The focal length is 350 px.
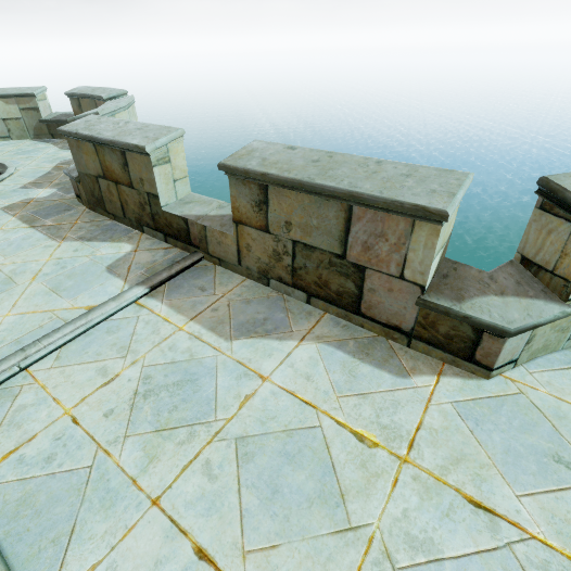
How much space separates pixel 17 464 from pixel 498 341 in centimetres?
380

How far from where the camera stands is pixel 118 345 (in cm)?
348

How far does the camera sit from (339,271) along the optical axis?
351cm

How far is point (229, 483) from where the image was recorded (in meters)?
2.46

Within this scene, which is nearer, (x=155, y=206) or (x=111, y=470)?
(x=111, y=470)

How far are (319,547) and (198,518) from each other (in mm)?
770

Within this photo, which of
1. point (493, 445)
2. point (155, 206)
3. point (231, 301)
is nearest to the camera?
point (493, 445)

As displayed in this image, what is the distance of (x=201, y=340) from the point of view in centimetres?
355

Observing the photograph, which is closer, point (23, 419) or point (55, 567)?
point (55, 567)

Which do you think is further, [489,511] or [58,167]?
[58,167]

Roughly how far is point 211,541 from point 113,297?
273 centimetres

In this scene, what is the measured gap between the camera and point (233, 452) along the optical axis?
8.65 feet

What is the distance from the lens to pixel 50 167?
844 centimetres

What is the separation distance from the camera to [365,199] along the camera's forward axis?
2.87 meters

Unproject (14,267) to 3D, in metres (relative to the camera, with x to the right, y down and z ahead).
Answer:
(-3.78, -0.26, 4.66)

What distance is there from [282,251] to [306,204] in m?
0.68

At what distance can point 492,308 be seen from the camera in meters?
2.93

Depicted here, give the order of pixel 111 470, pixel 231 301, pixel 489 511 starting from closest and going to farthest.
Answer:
pixel 489 511
pixel 111 470
pixel 231 301

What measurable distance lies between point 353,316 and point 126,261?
3215 mm

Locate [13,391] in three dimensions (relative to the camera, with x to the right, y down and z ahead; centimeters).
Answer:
(-242, 93, 304)

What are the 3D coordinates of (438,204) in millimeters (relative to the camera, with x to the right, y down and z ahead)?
(1139, -615, 2631)

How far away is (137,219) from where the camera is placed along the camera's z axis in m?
5.37

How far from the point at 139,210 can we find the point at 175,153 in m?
1.11
